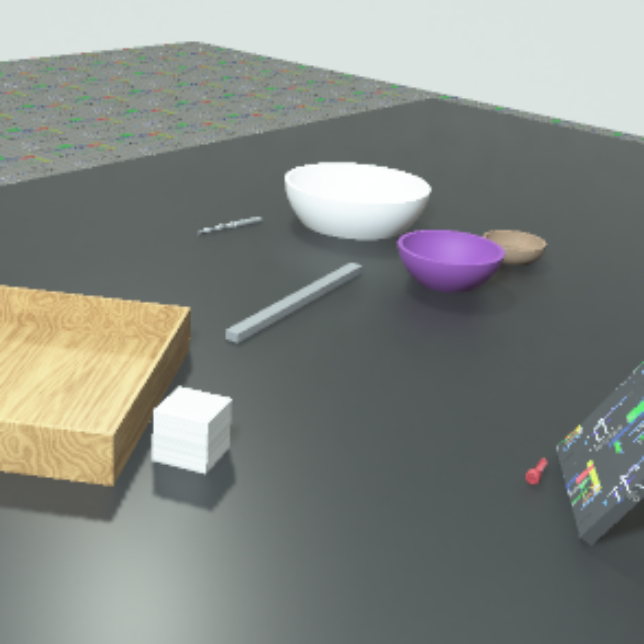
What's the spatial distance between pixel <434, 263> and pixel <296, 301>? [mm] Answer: 110 mm.
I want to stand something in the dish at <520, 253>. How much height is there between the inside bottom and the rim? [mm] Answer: 12 mm.
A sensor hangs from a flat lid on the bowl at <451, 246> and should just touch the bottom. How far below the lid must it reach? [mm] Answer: 26 mm.
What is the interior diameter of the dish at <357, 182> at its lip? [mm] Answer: 121 mm.
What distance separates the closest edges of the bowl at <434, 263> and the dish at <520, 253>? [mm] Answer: 27 mm.
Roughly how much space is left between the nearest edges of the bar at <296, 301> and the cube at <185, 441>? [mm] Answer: 132 mm.
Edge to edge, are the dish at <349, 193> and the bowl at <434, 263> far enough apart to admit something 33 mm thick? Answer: Yes.
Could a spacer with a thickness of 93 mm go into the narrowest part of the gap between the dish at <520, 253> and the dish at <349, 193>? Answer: No.
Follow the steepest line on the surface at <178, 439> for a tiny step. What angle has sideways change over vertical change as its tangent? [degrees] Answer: 0°.
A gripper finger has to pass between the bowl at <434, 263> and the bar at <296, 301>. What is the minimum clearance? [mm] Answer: 31 mm.
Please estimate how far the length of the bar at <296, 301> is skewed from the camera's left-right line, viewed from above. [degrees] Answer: 60°.
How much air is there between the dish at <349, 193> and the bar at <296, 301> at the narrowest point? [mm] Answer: 66 mm.
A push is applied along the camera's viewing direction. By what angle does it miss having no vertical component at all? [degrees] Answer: 23°.
